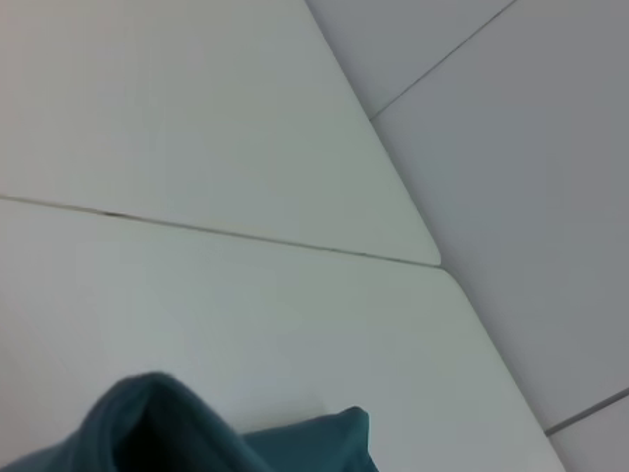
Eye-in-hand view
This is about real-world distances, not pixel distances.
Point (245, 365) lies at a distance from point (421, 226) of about 17 inches.
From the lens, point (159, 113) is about 25 inches away.
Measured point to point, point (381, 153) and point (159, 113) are 15 inches apart.
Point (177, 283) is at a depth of 21 inches.
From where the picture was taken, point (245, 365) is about 21 inches away.
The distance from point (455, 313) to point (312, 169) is 8 inches.
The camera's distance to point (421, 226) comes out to 36 inches.
